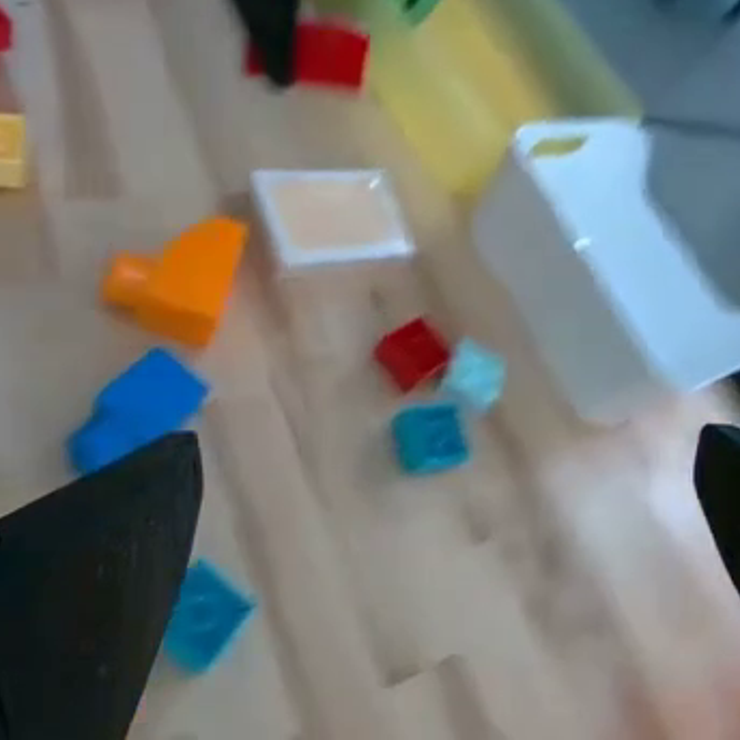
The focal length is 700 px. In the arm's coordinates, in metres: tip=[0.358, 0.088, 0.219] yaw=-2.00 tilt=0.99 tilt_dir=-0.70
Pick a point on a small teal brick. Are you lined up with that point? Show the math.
Small teal brick: at (431, 450)
Going straight down, the gripper lands at: (214, 678)
Offset right in the image ≈ 0.094 m
Offset up in the image ≈ 0.114 m
Image right, in the arm's axes = (cos(yaw), sin(yaw)) = (cos(-2.00), sin(-2.00)) = (-0.416, -0.909)
Image up, in the arm's axes = (-sin(yaw), cos(yaw)) = (0.909, -0.416)
Move = offset right · image right + offset up · image up = 0.094 · (-0.416, -0.909) + 0.114 · (0.909, -0.416) = (0.065, -0.133) m
New position = tip + move = (0.358, 0.088) + (0.065, -0.133) = (0.423, -0.045) m
Length of the move = √(0.065² + (-0.133)²) = 0.148 m
Lined up (within 0.02 m)? 0.148 ≥ 0.02, so no
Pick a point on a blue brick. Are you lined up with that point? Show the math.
Blue brick: at (216, 607)
Going straight down, the gripper lands at: (214, 678)
Offset right in the image ≈ -0.006 m
Offset up in the image ≈ 0.023 m
Image right, in the arm's axes = (cos(yaw), sin(yaw)) = (cos(-2.00), sin(-2.00)) = (-0.416, -0.909)
Image up, in the arm's axes = (-sin(yaw), cos(yaw)) = (0.909, -0.416)
Move = offset right · image right + offset up · image up = -0.006 · (-0.416, -0.909) + 0.023 · (0.909, -0.416) = (0.023, -0.004) m
New position = tip + move = (0.358, 0.088) + (0.023, -0.004) = (0.381, 0.084) m
Length of the move = √(0.023² + (-0.004)²) = 0.023 m
Lined up (within 0.02 m)? 0.023 ≥ 0.02, so no
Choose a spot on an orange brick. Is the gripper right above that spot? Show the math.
Orange brick: at (173, 289)
Going straight down, the gripper lands at: (214, 678)
Offset right in the image ≈ -0.050 m
Offset up in the image ≈ 0.164 m
Image right, in the arm's axes = (cos(yaw), sin(yaw)) = (cos(-2.00), sin(-2.00)) = (-0.416, -0.909)
Image up, in the arm's axes = (-sin(yaw), cos(yaw)) = (0.909, -0.416)
Move = offset right · image right + offset up · image up = -0.050 · (-0.416, -0.909) + 0.164 · (0.909, -0.416) = (0.170, -0.023) m
New position = tip + move = (0.358, 0.088) + (0.170, -0.023) = (0.528, 0.065) m
Length of the move = √(0.170² + (-0.023)²) = 0.172 m
Lined up (within 0.02 m)? 0.172 ≥ 0.02, so no
